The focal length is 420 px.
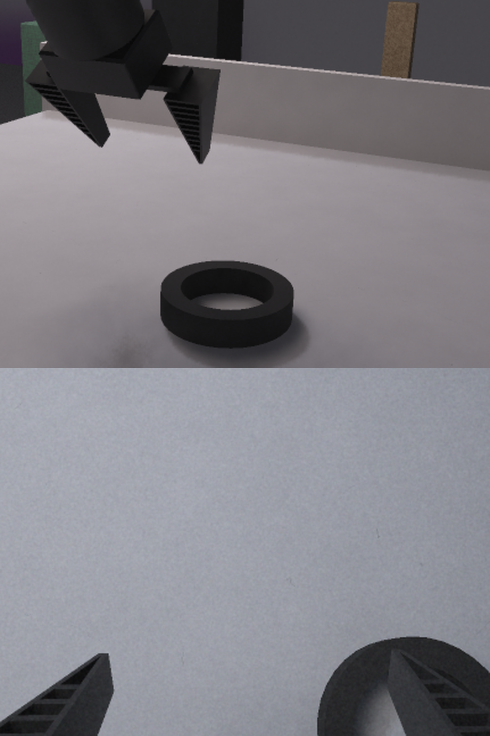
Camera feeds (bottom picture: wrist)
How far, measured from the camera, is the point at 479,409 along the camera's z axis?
1.007 feet

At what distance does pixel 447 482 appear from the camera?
0.958 feet

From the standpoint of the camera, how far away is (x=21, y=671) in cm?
26.0

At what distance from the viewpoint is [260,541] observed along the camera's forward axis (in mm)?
281

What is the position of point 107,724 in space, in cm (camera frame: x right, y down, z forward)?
(-8.1, 10.2, 25.2)

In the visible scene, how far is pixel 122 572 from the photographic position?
27.6 cm

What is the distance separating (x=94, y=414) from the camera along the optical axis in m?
0.31

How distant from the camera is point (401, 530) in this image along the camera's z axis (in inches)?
11.14

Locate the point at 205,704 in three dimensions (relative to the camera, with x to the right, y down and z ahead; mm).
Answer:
(-24, 92, 255)

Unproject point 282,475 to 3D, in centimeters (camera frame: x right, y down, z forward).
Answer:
(2.6, -5.3, 29.3)

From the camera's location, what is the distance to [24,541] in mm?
282

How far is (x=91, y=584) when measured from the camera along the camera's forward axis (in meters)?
0.27
